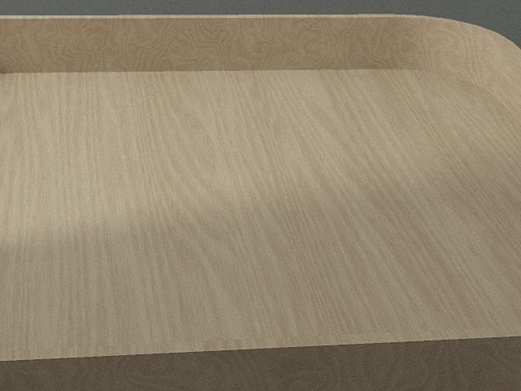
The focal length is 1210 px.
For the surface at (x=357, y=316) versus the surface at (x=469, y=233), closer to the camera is the surface at (x=357, y=316).
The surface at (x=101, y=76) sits 565 millimetres from the camera.
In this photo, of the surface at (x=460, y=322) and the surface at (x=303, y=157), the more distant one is the surface at (x=303, y=157).
